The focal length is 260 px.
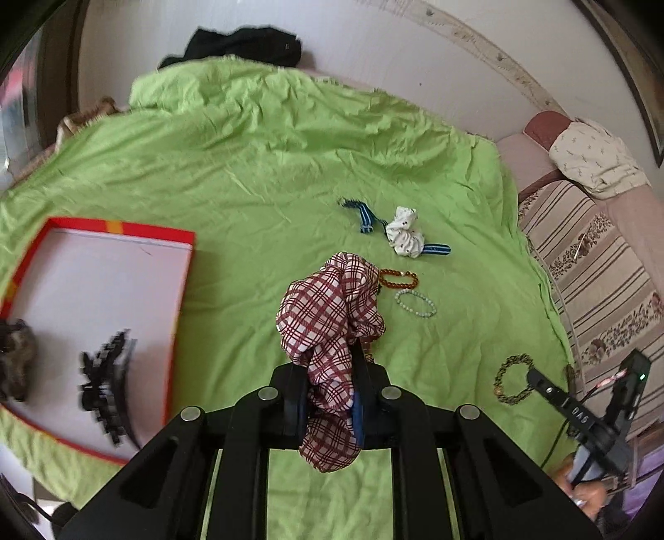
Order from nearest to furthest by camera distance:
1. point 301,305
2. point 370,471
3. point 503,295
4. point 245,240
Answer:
point 301,305, point 370,471, point 245,240, point 503,295

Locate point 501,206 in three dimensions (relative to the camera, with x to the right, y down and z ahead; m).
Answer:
(0.459, -0.191, 0.556)

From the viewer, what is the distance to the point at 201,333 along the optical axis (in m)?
0.235

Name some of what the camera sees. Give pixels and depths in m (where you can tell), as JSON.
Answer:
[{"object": "red plaid scrunchie", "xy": [332, 315], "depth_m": 0.092}, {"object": "red-rimmed white box", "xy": [100, 299]}, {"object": "blue striped strap", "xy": [365, 217], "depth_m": 0.439}, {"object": "dark furry scrunchie", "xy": [14, 362]}]

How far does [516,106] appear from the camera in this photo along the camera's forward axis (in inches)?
24.38

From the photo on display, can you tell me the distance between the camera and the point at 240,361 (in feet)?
0.759

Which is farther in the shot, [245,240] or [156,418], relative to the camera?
[245,240]

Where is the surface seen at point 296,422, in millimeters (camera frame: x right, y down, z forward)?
(-10, 43, 66)

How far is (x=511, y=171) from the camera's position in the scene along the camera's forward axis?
0.656m

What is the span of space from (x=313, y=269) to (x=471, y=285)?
1.008 ft

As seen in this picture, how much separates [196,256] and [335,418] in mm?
278

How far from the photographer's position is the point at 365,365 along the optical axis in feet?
0.291

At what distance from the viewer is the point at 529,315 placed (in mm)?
433

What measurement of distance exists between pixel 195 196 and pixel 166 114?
0.324m

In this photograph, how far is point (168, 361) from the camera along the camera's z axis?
0.182 meters

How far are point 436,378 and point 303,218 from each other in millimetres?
303

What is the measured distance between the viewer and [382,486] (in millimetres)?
186

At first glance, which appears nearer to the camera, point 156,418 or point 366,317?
point 366,317
